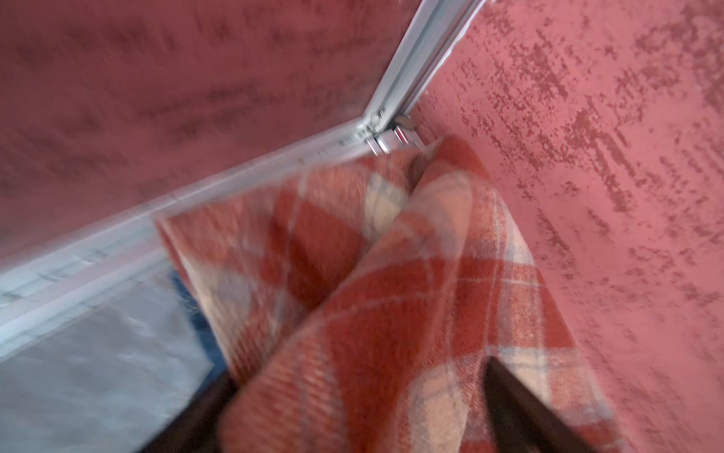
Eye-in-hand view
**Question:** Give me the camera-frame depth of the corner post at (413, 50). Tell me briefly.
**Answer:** Roughly 24.5 centimeters.

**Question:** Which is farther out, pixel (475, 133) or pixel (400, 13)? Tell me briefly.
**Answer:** Pixel (475, 133) sits farther back.

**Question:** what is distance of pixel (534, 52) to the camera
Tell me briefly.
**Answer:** Depth: 20.2 centimeters.

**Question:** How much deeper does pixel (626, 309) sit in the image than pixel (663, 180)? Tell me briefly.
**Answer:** Pixel (626, 309) is farther by 5.4 centimeters.

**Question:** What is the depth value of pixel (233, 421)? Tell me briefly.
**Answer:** 6.6 centimeters, roughly.

